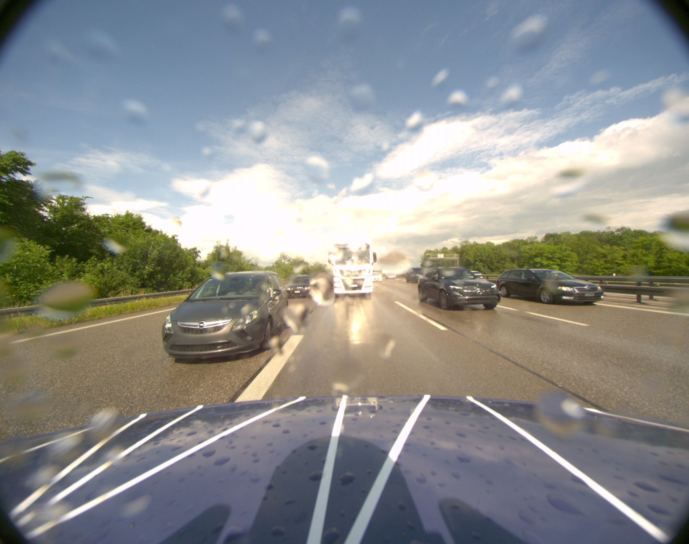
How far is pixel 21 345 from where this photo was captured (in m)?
6.51

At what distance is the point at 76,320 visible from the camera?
29.9ft

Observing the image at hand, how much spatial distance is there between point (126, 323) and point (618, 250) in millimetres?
69969

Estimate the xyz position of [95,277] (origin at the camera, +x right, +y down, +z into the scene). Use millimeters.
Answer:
(-14104, 148, 13650)

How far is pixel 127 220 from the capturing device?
23.3 m

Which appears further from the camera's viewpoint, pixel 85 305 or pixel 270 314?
pixel 85 305

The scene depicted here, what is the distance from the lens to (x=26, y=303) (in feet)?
32.2

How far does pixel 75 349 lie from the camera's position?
19.6ft

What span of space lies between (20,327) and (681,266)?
65.2 m

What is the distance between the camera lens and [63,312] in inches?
354

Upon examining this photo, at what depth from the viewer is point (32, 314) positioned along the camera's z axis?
27.3ft

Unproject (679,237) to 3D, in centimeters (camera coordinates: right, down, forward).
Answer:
(5797, -652, 4198)

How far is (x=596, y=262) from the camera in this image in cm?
4627

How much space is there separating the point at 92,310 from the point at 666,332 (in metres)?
18.8

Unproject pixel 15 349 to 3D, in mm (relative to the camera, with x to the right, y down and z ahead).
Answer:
(-8517, 1914, 6236)

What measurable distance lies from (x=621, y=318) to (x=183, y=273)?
86.1 ft

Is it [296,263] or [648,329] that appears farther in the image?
[296,263]

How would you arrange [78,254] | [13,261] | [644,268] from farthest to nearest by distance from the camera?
[644,268], [78,254], [13,261]

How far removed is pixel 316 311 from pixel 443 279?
6.66 meters

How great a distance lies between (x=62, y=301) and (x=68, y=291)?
1.72 ft

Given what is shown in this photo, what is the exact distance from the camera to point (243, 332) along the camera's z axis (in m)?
4.27

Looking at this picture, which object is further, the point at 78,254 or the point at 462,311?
the point at 78,254

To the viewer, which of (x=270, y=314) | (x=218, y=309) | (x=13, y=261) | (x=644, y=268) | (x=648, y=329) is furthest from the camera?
(x=644, y=268)
